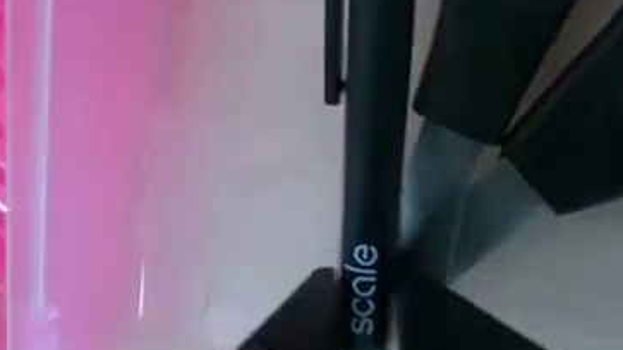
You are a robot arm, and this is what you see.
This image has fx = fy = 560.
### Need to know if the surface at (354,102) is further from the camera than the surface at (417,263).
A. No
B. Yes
A

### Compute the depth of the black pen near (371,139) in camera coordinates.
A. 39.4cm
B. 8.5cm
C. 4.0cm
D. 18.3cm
B

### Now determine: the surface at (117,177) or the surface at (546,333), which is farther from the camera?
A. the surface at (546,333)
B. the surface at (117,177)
B

